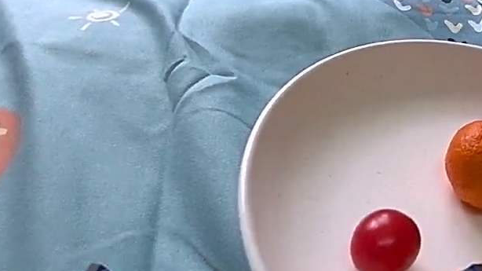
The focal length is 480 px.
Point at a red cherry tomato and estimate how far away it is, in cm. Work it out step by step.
Pixel: (386, 236)
Edges: (358, 270), (410, 218)
Apparent span = √((410 - 358)² + (270 - 218)²) = 74 px
True span ≈ 3.0 cm
Depth = focal length · true span / apparent span = 480 · 3.0 / 74 = 19.5 cm
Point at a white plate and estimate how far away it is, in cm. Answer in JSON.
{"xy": [356, 133], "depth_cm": 26.1}
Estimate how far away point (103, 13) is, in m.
0.340
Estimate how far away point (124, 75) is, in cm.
28.7
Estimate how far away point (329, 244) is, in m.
0.212
